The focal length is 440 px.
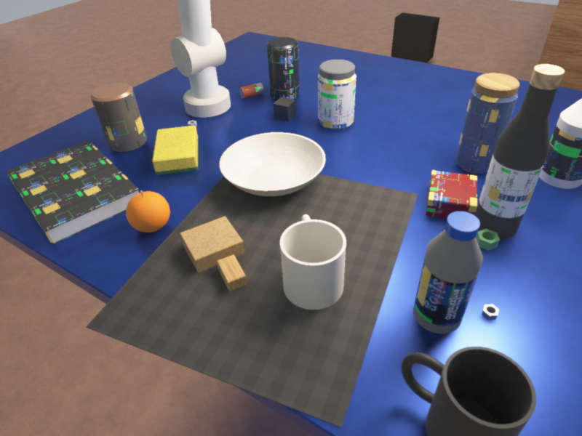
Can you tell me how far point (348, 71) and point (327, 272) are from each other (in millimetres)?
448

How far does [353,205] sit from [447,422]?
14.60 inches

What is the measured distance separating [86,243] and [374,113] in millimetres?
602

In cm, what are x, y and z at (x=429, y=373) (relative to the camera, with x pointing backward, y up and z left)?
(-46.3, -16.5, -14.7)

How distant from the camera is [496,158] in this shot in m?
0.556

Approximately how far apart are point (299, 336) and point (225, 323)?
90mm

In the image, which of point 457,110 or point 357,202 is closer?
point 357,202

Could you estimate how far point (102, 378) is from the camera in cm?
131.0

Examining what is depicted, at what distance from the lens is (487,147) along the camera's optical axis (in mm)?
693

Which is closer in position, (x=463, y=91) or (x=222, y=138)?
(x=222, y=138)

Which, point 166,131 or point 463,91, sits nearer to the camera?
point 166,131

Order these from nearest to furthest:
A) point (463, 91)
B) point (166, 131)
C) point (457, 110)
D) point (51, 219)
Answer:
point (51, 219)
point (166, 131)
point (457, 110)
point (463, 91)

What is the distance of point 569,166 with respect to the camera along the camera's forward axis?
668 millimetres

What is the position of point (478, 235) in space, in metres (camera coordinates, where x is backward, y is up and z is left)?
(-0.602, -0.025, -0.258)

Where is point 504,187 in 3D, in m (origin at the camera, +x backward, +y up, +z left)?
(-0.560, 0.040, -0.274)

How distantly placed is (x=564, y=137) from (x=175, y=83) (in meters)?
0.832

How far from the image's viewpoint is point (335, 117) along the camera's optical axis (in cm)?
84.2

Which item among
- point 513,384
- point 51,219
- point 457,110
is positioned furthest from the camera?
point 457,110

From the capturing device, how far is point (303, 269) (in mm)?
488

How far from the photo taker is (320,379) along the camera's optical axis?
1.513ft

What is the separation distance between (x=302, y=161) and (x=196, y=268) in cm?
27.9

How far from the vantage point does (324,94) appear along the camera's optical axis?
82.3cm

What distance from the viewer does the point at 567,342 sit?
484mm
